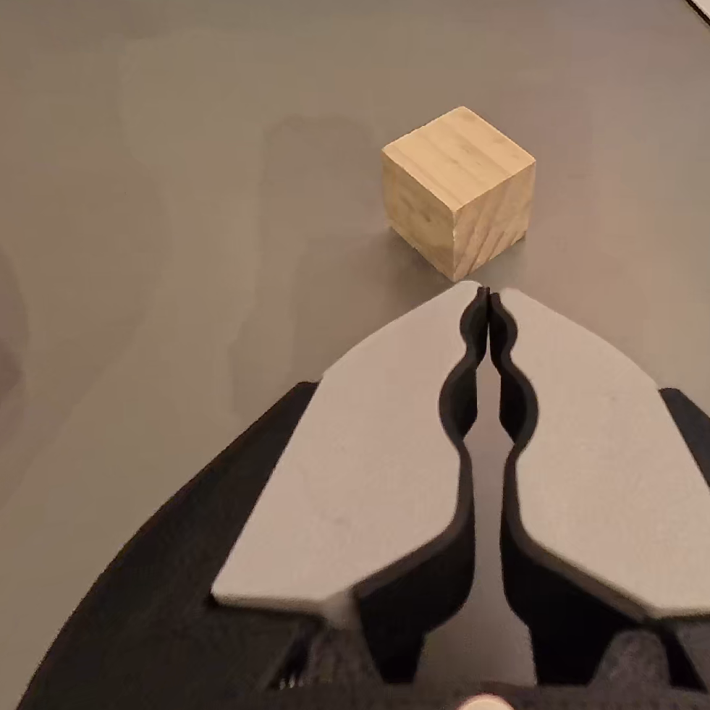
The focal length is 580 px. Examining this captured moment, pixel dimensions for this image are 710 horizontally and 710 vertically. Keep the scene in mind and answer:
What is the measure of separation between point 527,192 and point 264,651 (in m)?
0.176

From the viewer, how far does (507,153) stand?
19.1 centimetres

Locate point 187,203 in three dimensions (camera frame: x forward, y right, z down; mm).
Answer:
(252, -63, -61)

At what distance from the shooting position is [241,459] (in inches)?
3.48

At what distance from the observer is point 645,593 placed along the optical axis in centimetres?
6.1

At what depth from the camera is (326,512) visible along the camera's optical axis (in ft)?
0.256

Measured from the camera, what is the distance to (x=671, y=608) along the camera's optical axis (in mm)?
59

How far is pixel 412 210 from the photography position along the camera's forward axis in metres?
0.206

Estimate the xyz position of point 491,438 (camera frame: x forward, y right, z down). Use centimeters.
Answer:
(18.1, 4.5, 2.6)

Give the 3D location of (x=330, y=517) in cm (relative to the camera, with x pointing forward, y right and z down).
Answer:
(7.7, -0.2, 2.0)

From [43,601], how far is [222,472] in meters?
0.121

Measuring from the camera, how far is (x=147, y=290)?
231mm

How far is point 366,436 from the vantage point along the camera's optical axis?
8.8cm

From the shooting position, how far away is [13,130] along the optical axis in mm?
286
